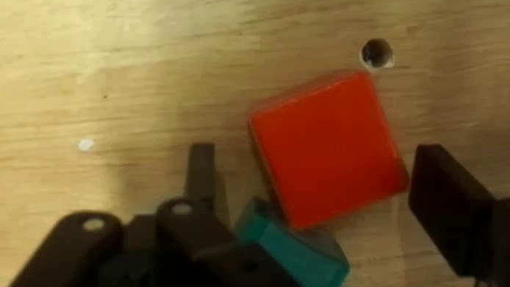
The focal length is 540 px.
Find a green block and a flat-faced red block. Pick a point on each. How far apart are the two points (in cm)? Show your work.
Green block: at (306, 250), depth ≈ 16.0 cm
Flat-faced red block: at (329, 154), depth ≈ 14.6 cm
Offset across the image ≈ 2.9 cm
Depth offset = 16.0 − 14.6 = 1.4 cm
Straight-line distance = √(offset across the image² + depth offset²) = √(2.9² + 1.4²) = 3.2 cm
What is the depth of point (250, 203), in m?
0.180
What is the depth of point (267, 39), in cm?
17.8
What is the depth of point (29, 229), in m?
0.189
